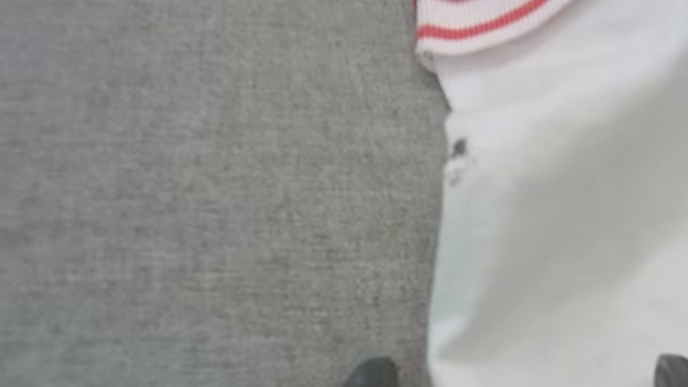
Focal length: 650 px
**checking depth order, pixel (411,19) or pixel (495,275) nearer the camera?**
Pixel (495,275)

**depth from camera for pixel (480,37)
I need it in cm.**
13.5 cm

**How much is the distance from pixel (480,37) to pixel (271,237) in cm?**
5.9 cm

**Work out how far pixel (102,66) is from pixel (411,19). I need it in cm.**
6.3 cm

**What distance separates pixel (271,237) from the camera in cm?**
11.4 cm

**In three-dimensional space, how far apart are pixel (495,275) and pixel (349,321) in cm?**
2.4 cm

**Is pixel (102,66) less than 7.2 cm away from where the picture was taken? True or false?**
False

